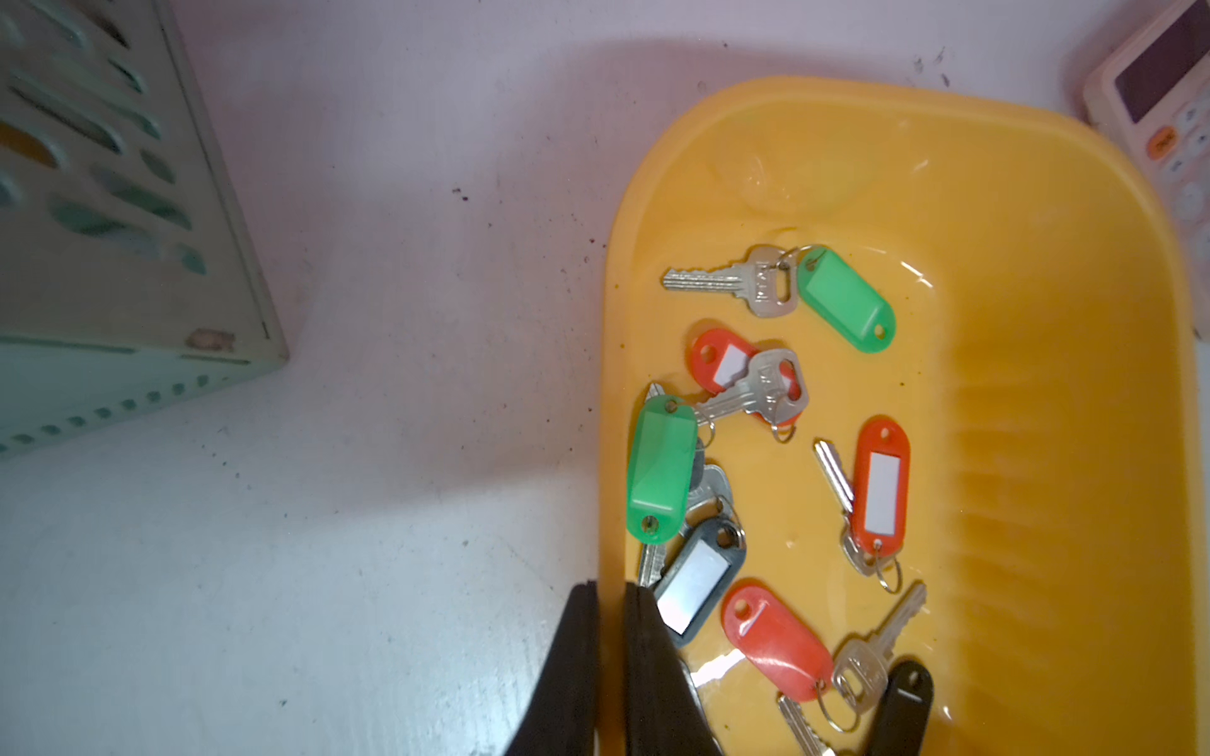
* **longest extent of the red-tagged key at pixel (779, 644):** 50mm.
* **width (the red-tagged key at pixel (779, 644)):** 23mm.
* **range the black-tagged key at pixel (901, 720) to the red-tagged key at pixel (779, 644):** 56mm.
